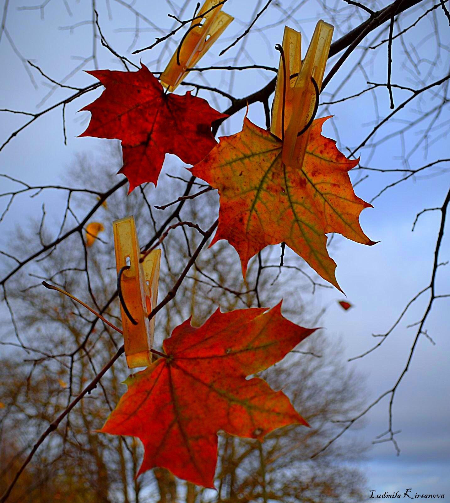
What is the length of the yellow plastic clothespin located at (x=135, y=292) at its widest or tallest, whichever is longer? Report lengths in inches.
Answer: 2.8 in.
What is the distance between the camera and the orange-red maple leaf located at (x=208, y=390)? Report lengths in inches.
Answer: 13.9 in.
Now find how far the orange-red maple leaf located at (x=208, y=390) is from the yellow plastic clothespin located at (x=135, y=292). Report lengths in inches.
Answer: 2.5 in.
